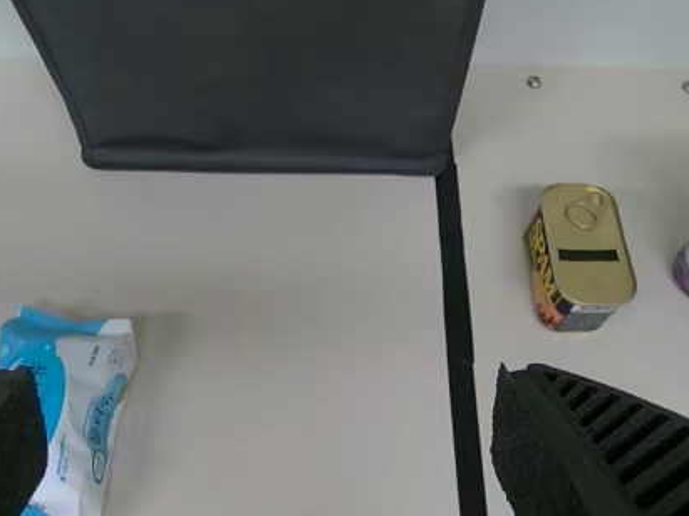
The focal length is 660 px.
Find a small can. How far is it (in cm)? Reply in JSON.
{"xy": [574, 238], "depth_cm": 46.6}
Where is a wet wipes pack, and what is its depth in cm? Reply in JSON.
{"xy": [82, 361], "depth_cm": 41.4}
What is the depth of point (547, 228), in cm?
47.0
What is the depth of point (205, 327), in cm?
47.9
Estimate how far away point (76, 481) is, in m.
0.394
